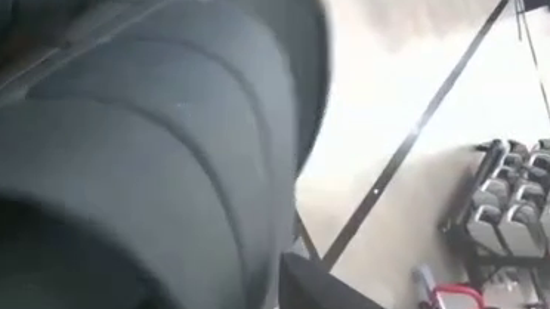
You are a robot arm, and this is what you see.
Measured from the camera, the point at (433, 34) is 290 cm away.
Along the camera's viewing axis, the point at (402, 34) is 262 cm out.
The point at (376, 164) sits 229 cm from the camera.
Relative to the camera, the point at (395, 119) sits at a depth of 247 cm.
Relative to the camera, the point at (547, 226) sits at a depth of 251 cm.
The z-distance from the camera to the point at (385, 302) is 221 cm.
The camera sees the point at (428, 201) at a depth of 264 cm.
